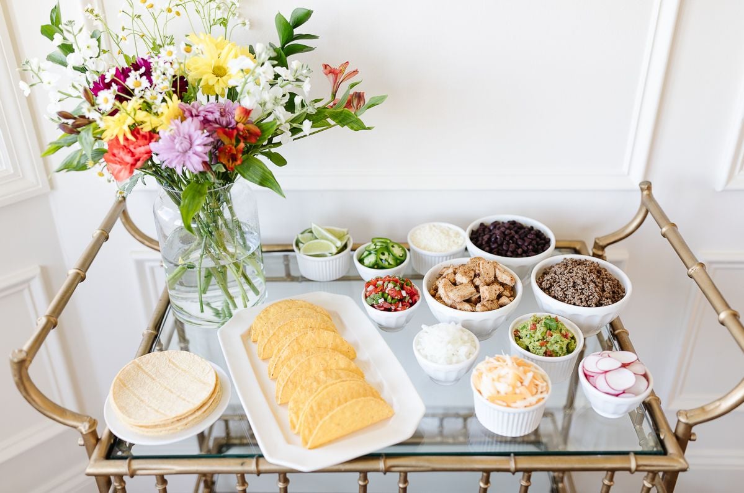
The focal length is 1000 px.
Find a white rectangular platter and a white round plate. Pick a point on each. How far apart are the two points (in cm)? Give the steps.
White rectangular platter: at (277, 413), depth ≈ 135.6 cm
White round plate: at (169, 437), depth ≈ 133.2 cm
Offset in the image plane ≈ 14.5 cm
Depth offset = 135.6 − 133.2 = 2.4 cm
Straight-line distance = √(offset in the image plane² + depth offset²) = √(14.5² + 2.4²) = 14.7 cm
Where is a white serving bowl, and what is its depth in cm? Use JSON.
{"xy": [581, 313], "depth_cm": 145.9}
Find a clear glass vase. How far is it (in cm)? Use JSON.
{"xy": [211, 254], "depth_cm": 145.9}
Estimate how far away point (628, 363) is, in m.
1.388
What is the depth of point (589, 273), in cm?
149.1
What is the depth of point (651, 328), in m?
1.805
